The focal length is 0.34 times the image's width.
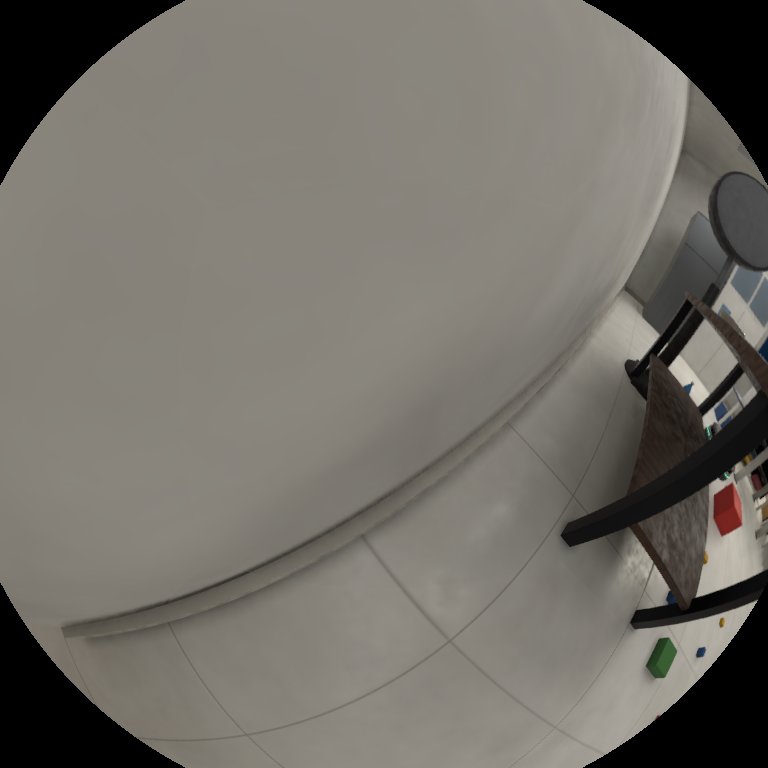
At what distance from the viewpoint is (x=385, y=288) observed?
0.381ft

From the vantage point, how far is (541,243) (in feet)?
0.572

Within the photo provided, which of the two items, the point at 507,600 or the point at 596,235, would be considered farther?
the point at 507,600

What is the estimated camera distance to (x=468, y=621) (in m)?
0.420

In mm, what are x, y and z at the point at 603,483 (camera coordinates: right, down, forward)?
(839, 380, 694)

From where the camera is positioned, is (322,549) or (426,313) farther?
(322,549)

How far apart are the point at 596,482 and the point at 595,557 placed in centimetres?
29.0

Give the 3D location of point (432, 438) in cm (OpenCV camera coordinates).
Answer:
(7.7, 8.6, 40.2)

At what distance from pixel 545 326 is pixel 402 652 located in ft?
2.459

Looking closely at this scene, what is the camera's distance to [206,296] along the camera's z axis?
2.64 inches

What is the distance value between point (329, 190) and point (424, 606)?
0.704 m

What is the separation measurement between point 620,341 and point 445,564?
2.195 m

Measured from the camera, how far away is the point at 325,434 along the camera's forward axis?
0.180m

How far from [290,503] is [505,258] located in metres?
0.293

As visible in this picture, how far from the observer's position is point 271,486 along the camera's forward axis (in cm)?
18.6

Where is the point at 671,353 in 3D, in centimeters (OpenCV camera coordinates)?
(183.6, -19.5, 91.7)

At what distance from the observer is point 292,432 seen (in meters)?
0.153

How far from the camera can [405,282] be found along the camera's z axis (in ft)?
0.397

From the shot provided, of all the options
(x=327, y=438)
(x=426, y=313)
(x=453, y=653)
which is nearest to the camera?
(x=426, y=313)

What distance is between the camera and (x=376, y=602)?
0.446 meters

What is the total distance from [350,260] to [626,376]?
76.48 inches

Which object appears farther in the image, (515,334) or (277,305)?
(515,334)

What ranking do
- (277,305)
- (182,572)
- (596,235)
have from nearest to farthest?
(277,305), (182,572), (596,235)
